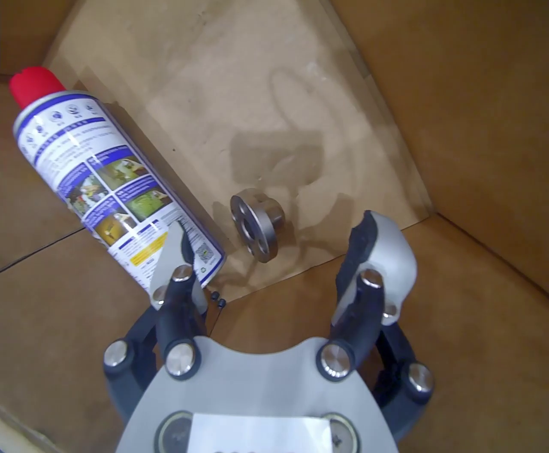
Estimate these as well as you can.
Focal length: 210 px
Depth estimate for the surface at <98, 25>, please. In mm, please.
Estimated at 135mm.
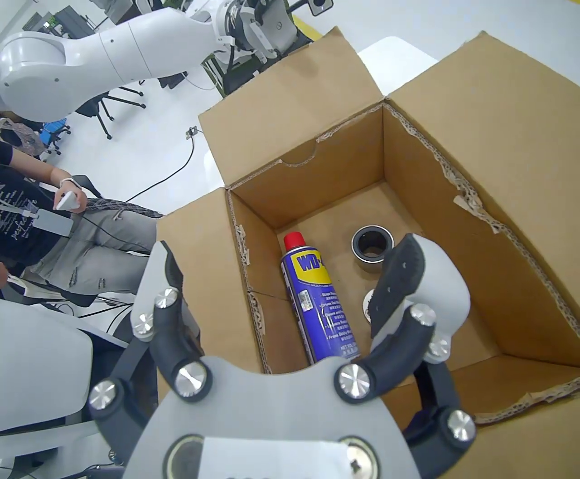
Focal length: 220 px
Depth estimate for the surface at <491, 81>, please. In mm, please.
Estimated at 189mm.
